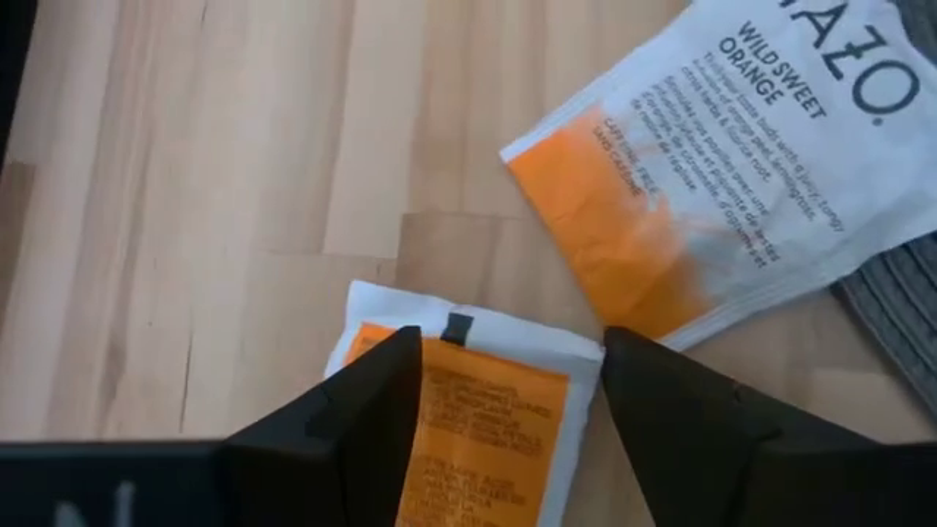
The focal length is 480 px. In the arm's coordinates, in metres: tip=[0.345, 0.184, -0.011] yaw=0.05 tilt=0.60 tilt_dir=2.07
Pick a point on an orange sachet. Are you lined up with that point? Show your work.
Orange sachet: at (466, 441)
Spot straight below the gripper: (516, 350)
Error right in the image ≈ -0.010 m
Error up in the image ≈ -0.020 m
Image right, in the arm's axes = (cos(yaw), sin(yaw)) = (cos(0.05), sin(0.05)) = (0.999, 0.050)
Image up, in the arm's axes = (-sin(yaw), cos(yaw)) = (-0.050, 0.999)
Move = error right × image right + error up × image up = -0.010 × (0.999, 0.050) + (-0.020) × (-0.050, 0.999) = (-0.009, -0.020) m
New position = tip + move = (0.345, 0.184) + (-0.009, -0.020) = (0.336, 0.164) m
Length of the move = √((-0.009)² + (-0.020)²) = 0.022 m
Lined up (within 0.02 m)? 0.022 ≥ 0.02, so no
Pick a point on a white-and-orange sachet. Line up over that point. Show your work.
White-and-orange sachet: at (732, 163)
Spot straight below the gripper: (516, 350)
Error right in the image ≈ 0.046 m
Error up in the image ≈ 0.035 m
Image right, in the arm's axes = (cos(yaw), sin(yaw)) = (cos(0.05), sin(0.05)) = (0.999, 0.050)
Image up, in the arm's axes = (-sin(yaw), cos(yaw)) = (-0.050, 0.999)
Move = error right × image right + error up × image up = 0.046 × (0.999, 0.050) + 0.035 × (-0.050, 0.999) = (0.044, 0.037) m
New position = tip + move = (0.345, 0.184) + (0.044, 0.037) = (0.389, 0.221) m
Length of the move = √(0.044² + 0.037²) = 0.057 m
Already lined up (within 0.02 m)? 0.057 ≥ 0.02, so no
